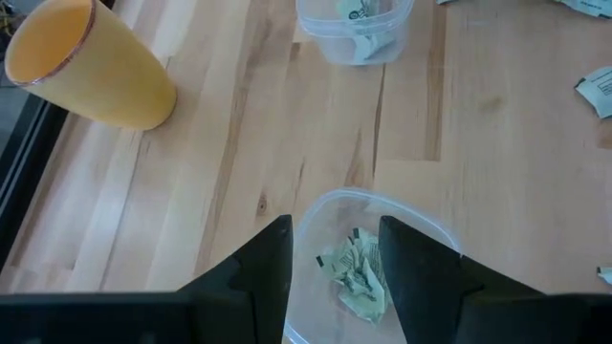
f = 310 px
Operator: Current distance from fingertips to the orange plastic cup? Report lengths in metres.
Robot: approx. 0.220 metres
